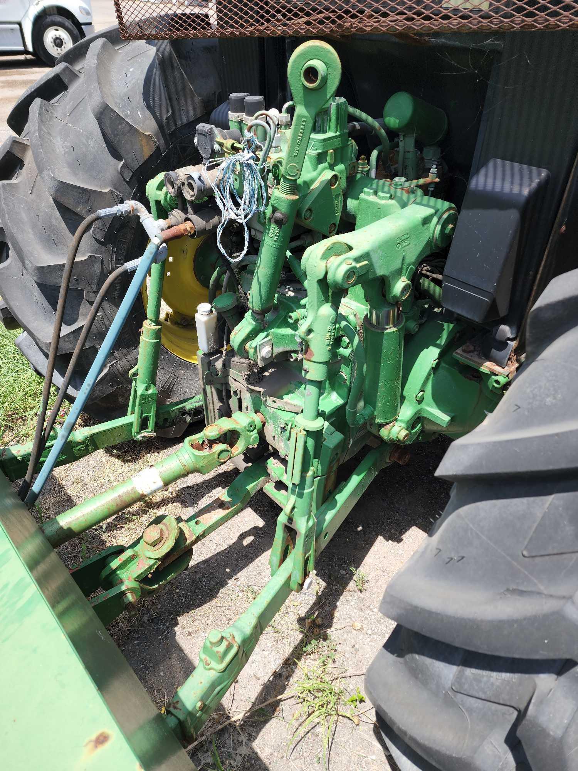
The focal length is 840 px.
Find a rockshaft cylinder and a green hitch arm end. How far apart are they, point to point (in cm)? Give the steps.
Rockshaft cylinder: pixel (383, 362), depth ≈ 191.6 cm
Green hitch arm end: pixel (259, 612), depth ≈ 177.7 cm
Offset in the image plane ≈ 59.9 cm
Depth offset = 191.6 - 177.7 = 13.9 cm
Distance = √(offset in the image plane² + depth offset²) = √(59.9² + 13.9²) = 61.5 cm
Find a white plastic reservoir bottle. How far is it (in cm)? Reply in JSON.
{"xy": [206, 327], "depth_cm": 212.7}
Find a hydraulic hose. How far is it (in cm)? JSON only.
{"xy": [60, 309], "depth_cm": 195.8}
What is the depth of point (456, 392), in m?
2.018
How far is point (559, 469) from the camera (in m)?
1.298
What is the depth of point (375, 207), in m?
1.872
